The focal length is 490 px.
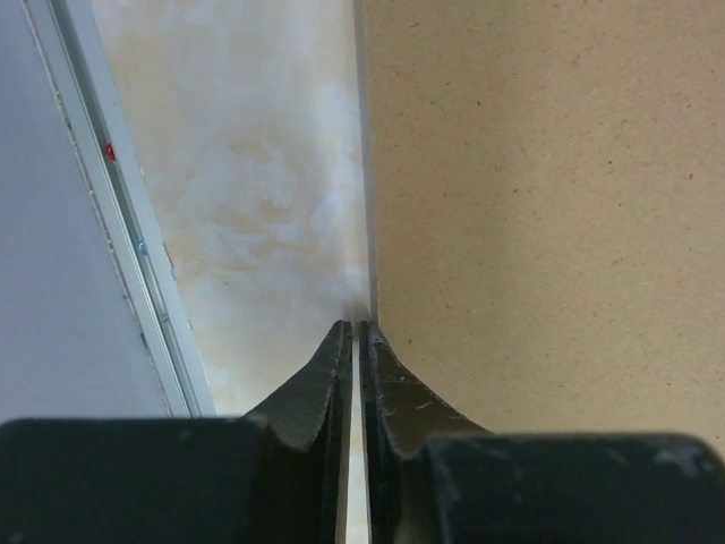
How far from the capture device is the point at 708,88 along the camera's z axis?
0.357ft

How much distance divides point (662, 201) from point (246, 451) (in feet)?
0.40

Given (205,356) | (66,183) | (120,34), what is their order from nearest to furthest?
(120,34), (205,356), (66,183)

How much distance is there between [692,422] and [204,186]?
0.514 ft

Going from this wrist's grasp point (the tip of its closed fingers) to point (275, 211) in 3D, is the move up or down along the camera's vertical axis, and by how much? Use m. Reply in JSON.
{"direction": "up", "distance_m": 0.037}

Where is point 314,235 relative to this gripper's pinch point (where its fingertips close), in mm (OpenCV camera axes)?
(-12, -30, -9)

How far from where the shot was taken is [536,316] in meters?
0.14

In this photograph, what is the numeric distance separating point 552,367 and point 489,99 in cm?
7.7

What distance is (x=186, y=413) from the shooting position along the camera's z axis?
25.1cm

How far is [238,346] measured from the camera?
0.16m

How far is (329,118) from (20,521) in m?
0.11

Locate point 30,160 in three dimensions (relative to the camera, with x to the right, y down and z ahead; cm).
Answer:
(-12.5, -4.2, 18.0)

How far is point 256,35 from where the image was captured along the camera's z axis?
12.2 centimetres

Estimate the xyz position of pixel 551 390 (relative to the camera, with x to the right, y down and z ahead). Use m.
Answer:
(0.056, 0.035, 0.145)

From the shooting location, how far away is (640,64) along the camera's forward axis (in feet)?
0.36

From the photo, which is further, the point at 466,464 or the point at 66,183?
the point at 66,183

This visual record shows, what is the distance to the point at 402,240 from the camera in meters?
0.14

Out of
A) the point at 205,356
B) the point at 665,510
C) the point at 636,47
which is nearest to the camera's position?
the point at 665,510

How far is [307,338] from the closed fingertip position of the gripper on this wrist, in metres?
0.02

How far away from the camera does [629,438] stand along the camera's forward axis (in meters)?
0.03

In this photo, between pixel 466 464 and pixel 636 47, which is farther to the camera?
pixel 636 47

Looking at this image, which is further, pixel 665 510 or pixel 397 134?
pixel 397 134

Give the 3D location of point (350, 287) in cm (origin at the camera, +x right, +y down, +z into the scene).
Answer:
(-0.4, 0.5, 14.5)

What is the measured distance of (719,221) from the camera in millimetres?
119

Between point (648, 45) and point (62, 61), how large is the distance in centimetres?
19.8

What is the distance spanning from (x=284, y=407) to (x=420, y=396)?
0.02 metres

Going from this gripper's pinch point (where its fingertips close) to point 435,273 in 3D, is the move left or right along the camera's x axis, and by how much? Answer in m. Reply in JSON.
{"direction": "right", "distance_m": 0.022}
